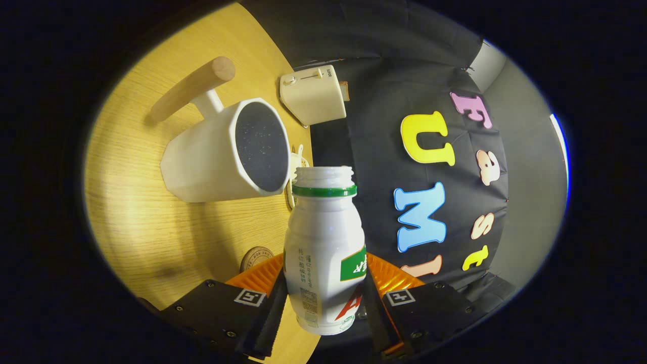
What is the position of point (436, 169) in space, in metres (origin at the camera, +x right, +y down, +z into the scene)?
(0.530, -0.105, 0.669)

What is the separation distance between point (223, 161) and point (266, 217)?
190 millimetres

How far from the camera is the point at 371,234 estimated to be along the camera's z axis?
71.6 centimetres

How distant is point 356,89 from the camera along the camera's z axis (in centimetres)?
68.8

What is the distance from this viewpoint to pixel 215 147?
2.57 inches

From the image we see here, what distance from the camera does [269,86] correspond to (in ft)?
0.99

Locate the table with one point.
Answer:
[151, 222]

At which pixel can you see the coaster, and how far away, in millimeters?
(257, 257), 184 millimeters

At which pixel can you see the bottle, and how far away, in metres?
(323, 247), 0.082 metres

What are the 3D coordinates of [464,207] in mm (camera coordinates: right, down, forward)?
(739, 113, 656)

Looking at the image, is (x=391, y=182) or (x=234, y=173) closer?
(x=234, y=173)

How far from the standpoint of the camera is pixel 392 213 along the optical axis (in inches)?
27.63

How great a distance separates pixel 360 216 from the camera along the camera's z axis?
718mm

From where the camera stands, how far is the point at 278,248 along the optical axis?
0.25m

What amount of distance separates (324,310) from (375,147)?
2.355 feet

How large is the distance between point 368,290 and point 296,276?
0.159 feet

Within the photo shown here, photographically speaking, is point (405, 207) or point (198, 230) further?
point (405, 207)

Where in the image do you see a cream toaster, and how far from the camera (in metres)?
(313, 93), 0.331 metres

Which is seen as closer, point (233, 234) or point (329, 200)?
point (329, 200)

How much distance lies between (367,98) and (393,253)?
88.3 centimetres

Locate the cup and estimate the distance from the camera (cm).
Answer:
[227, 151], 6.4 cm

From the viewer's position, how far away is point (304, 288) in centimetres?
8.8
